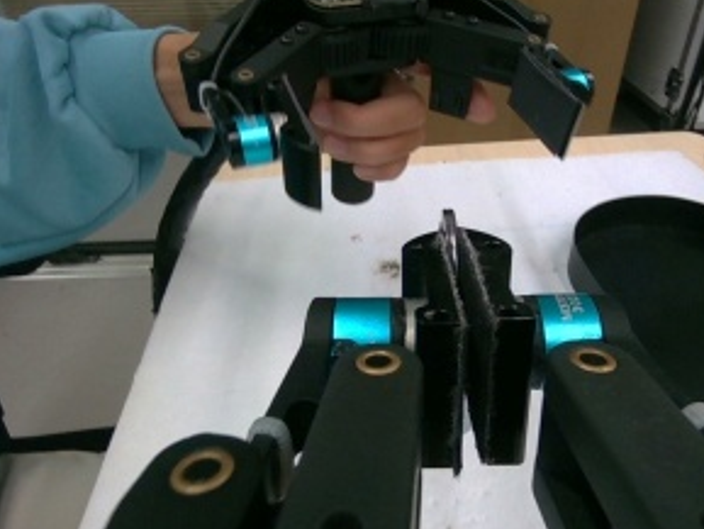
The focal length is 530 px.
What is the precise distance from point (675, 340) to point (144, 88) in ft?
1.199

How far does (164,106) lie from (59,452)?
0.341m

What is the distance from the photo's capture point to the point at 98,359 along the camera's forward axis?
4.179ft

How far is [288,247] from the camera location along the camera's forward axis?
44.9 cm

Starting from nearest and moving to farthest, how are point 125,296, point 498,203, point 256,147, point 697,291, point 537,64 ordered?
point 256,147
point 537,64
point 697,291
point 498,203
point 125,296

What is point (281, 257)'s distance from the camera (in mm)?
437

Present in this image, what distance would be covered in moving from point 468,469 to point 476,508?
21 mm

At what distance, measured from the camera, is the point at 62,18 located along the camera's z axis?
0.322 m

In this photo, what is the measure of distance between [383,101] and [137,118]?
0.167 metres

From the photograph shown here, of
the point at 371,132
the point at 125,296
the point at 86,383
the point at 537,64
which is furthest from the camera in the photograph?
the point at 125,296

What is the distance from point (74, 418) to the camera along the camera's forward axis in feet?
3.763

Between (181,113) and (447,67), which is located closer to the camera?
(447,67)

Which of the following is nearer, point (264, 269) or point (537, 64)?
point (537, 64)

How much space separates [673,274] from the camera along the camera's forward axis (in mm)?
381

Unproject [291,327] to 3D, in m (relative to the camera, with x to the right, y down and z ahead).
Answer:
(-0.041, 0.043, 0.368)

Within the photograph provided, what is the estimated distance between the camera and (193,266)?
1.428 ft

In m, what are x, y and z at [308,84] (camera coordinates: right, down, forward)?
(-0.016, -0.067, 0.197)

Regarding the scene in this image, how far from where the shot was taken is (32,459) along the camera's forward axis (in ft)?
1.579

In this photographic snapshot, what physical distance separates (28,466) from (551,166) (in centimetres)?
55.8

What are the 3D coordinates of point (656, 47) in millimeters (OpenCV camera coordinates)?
(1170, -835, 1918)

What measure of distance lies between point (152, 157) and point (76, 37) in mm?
85

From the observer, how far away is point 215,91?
6.87 inches

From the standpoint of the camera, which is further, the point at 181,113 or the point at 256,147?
the point at 181,113
